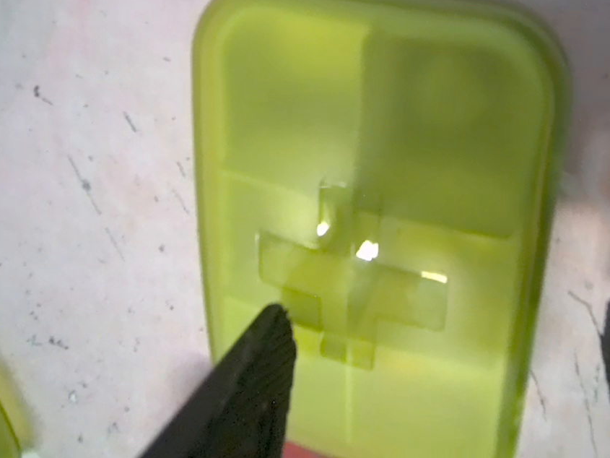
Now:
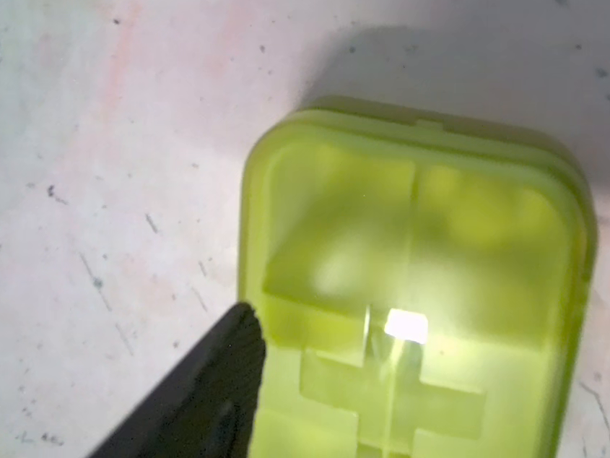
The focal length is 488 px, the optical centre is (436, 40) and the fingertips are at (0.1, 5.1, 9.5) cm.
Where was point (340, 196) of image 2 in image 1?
[293, 64]
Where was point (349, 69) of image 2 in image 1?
out of view
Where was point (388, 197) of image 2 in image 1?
[342, 62]
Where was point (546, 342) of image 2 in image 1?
[515, 225]
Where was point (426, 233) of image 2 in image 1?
[380, 107]
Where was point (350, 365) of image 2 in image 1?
[308, 247]
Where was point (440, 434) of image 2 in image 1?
[403, 324]
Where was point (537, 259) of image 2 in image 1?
[502, 135]
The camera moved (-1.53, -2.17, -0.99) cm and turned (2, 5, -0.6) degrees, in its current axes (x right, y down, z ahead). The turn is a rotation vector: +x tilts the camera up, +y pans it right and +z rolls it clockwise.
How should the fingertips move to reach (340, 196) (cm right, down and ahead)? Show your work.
Match in image 1: (293, 64)
Lens distortion: small, but non-square pixels can throw off triangulation
Depth ≈ 9.8 cm
Right of the camera ≈ -1.9 cm
Down from the camera ≈ 2.9 cm
From the fingertips = (right, down, depth) − fingertips = (-1.9, 2.9, 9.8) − (0.1, 5.1, 9.5) = (-2.0, -2.2, 0.3) cm
Between the fingers? no
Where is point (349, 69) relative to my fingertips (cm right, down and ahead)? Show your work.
Match in image 1: out of view, so can't triangulate
Depth ≈ 11.1 cm
Right of the camera = (x − centre x) × depth / focal length = (349 − 436) × 11.1 / 488 = -2.0 cm
Down from the camera = (y − centre y) × depth / focal length = (69 − 40) × 11.1 / 488 = 0.7 cm
From the fingertips = (right, down, depth) − fingertips = (-2.0, 0.7, 11.1) − (0.1, 5.1, 9.5) = (-2.1, -4.4, 1.6) cm
Between the fingers? no
